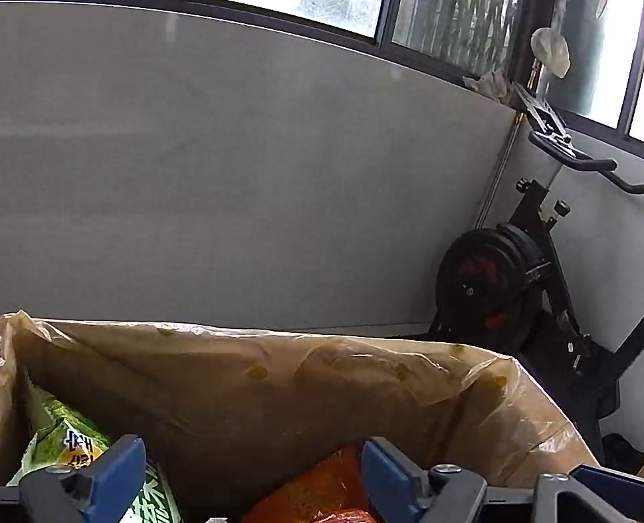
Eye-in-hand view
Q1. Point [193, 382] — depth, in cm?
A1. 25.2 centimetres, roughly.

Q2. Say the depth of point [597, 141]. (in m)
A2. I'd estimate 1.635 metres.

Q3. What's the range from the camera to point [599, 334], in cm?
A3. It's about 154.2 centimetres away.

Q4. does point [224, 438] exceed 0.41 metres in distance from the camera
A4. No.

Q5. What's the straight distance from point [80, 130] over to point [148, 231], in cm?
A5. Around 35.8 centimetres.

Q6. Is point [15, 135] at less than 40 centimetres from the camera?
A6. No.

